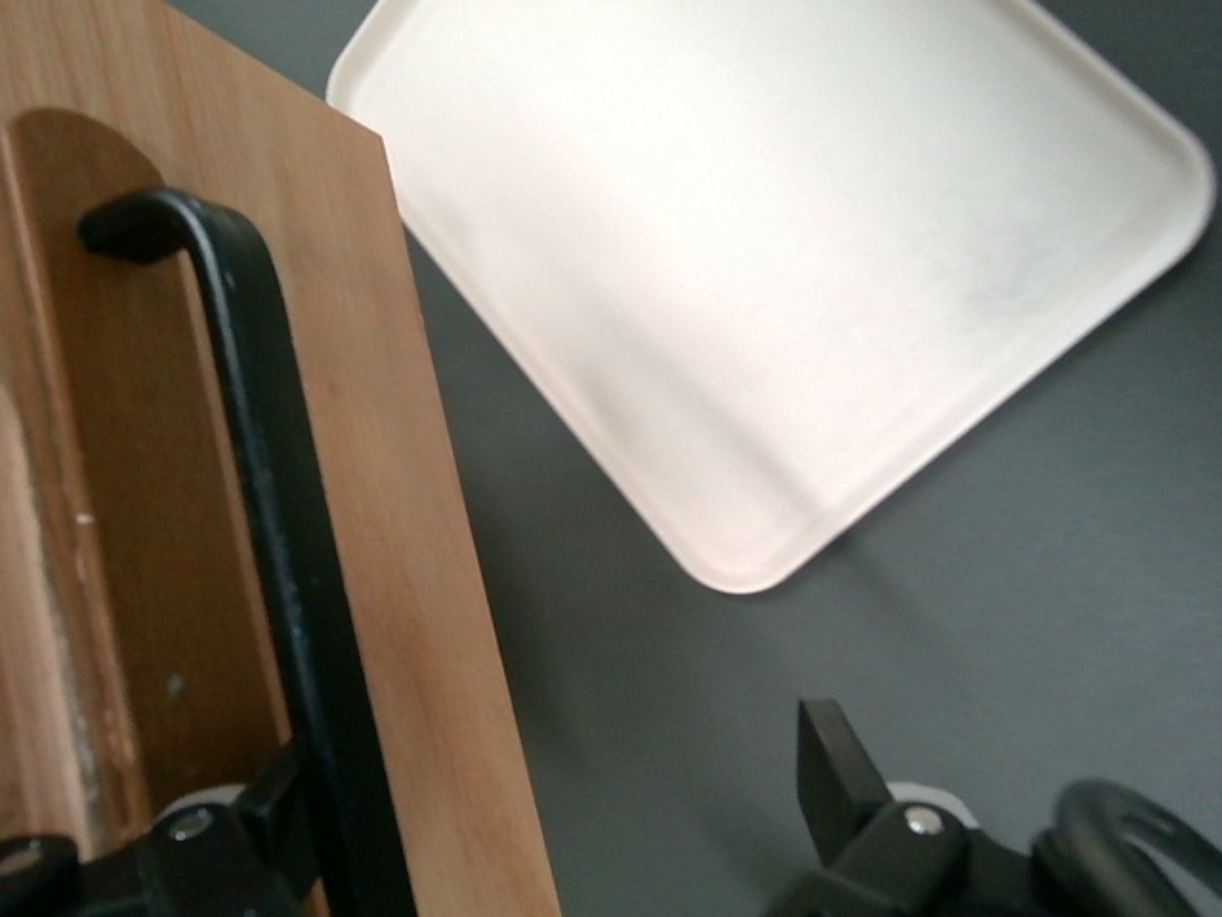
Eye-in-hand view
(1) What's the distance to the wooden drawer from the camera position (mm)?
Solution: 122
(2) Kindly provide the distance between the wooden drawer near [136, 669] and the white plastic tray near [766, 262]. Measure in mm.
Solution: 294
